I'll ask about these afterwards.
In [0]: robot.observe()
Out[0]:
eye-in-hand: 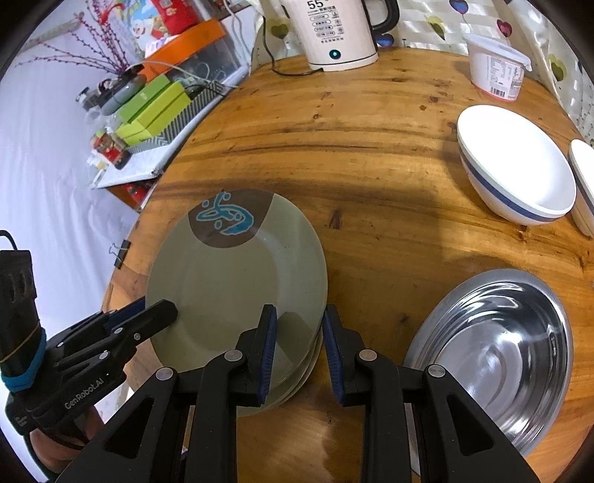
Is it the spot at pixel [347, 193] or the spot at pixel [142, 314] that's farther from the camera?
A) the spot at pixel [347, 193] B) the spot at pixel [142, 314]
A)
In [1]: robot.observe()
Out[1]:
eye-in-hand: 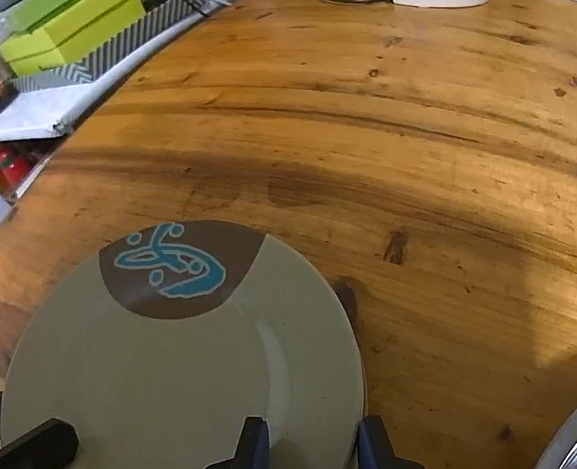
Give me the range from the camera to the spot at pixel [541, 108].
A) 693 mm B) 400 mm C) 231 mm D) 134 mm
C)
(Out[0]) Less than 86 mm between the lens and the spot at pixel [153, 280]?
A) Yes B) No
B)
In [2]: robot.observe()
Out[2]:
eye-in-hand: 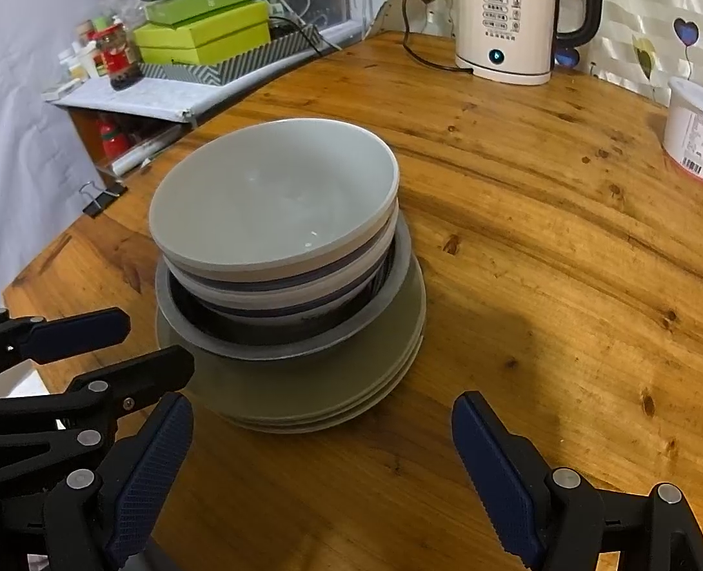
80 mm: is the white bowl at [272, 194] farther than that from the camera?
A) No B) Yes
B)
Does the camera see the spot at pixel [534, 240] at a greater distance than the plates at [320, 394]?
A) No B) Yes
B)
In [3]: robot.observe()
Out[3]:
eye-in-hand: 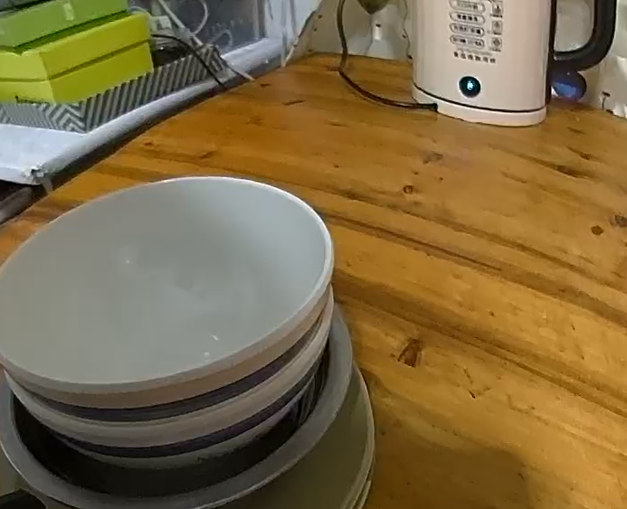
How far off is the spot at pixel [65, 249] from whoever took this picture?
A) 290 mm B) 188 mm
B)
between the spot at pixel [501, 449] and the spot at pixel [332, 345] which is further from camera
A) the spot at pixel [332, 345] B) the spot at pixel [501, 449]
B)
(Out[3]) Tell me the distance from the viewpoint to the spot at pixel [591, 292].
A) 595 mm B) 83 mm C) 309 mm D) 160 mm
C)
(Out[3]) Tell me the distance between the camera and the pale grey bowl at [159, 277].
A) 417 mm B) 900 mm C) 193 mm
C)
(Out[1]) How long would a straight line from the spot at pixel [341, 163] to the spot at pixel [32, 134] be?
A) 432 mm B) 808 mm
A)
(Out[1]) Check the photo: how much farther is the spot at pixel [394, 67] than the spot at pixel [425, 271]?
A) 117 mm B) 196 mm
A)
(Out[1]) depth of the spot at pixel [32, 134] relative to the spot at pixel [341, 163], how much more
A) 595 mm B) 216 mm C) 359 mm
B)
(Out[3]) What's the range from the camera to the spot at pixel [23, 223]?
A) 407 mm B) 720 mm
A)
